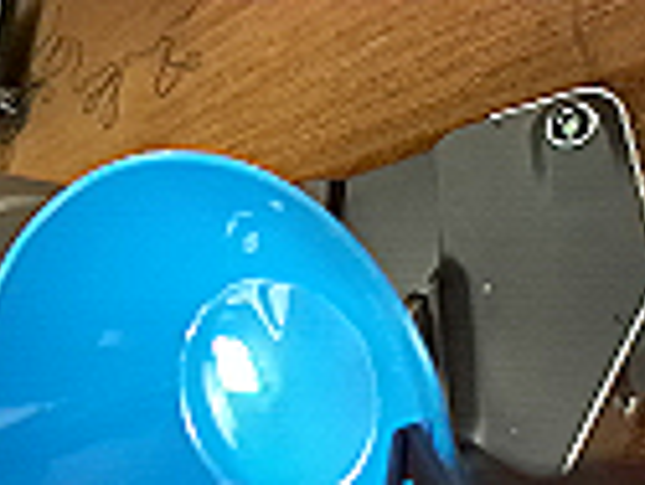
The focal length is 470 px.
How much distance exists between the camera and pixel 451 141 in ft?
2.079

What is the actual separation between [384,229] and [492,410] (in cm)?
31.3

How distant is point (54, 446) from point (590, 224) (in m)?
0.500

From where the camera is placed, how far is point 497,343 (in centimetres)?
49.9

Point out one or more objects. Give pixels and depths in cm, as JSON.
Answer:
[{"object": "blue bowl", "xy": [193, 337], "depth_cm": 19.9}]

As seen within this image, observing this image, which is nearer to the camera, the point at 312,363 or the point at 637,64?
the point at 312,363

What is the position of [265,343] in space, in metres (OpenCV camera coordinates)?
(-0.022, 0.040, 0.187)

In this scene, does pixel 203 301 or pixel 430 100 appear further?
pixel 430 100

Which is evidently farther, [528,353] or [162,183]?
[528,353]

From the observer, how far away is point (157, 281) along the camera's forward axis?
0.187 m

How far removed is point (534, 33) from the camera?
732 mm

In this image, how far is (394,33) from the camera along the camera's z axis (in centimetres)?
89.5

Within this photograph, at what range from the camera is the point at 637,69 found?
0.619 metres

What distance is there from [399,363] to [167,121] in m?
1.208

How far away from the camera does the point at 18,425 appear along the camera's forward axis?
0.576 ft

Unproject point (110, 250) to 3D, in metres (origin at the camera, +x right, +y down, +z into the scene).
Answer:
(-0.078, 0.003, 0.178)

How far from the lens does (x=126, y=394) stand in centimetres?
19.1

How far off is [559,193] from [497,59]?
35.3 cm
